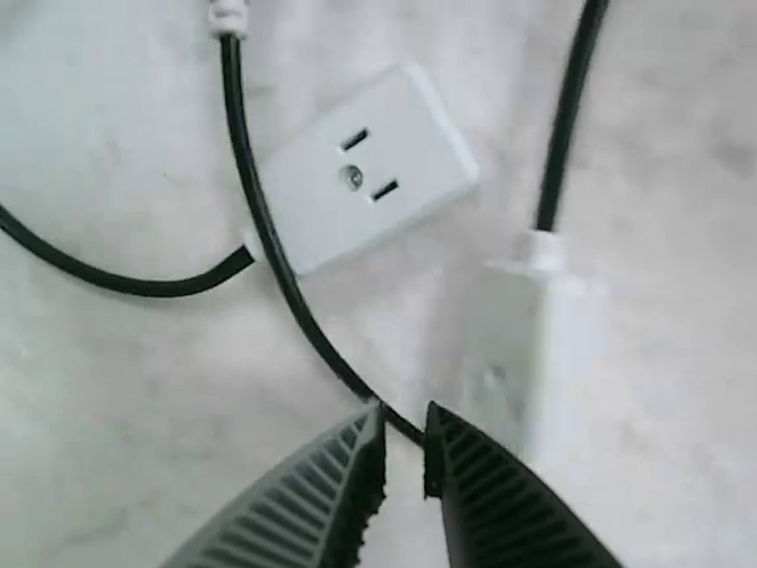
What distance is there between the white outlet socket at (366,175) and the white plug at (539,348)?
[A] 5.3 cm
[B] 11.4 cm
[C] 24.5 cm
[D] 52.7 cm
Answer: A
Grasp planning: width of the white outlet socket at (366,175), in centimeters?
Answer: 2.5 cm
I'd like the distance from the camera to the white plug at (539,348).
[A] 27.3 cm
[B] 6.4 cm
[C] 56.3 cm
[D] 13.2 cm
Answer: D
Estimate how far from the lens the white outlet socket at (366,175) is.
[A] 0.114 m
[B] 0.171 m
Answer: A
